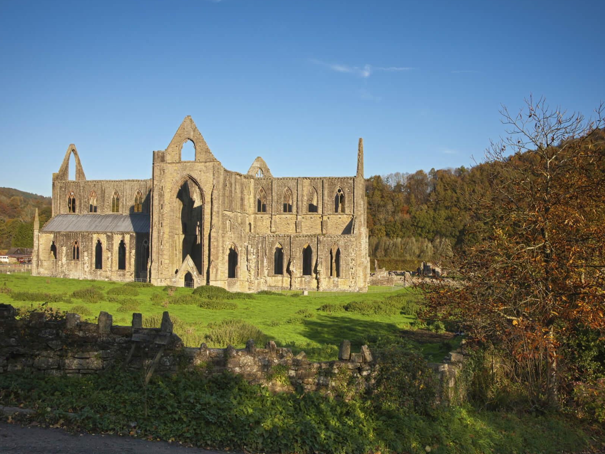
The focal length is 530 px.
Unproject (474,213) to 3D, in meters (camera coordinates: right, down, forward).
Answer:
(4.62, -0.37, 14.05)

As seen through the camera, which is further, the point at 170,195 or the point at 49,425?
the point at 170,195

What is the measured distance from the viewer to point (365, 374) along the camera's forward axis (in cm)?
994

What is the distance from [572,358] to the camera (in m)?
13.0

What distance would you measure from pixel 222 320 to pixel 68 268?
3216cm

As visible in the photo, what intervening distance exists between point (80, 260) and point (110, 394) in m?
42.8

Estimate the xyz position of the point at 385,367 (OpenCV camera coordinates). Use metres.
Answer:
(1.57, 2.67, 9.97)

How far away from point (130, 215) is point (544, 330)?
46624mm

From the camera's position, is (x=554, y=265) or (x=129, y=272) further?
(x=129, y=272)

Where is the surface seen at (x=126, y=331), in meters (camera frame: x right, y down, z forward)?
(-3.22, 1.91, 9.69)

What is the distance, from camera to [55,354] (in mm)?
9469

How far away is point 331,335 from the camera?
1956 centimetres

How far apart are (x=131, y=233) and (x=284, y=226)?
14.4m

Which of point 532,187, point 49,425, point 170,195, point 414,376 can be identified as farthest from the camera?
point 170,195

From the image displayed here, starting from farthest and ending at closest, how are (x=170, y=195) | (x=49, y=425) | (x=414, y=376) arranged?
(x=170, y=195), (x=414, y=376), (x=49, y=425)

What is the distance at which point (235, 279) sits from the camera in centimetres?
4377

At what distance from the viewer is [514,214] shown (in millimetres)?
11958

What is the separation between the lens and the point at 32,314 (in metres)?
9.54

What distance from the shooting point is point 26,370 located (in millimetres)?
9369

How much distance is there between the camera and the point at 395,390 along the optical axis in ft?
32.4

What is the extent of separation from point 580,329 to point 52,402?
38.5ft

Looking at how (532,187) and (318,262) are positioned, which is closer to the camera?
(532,187)

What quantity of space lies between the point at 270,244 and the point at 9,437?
39101mm
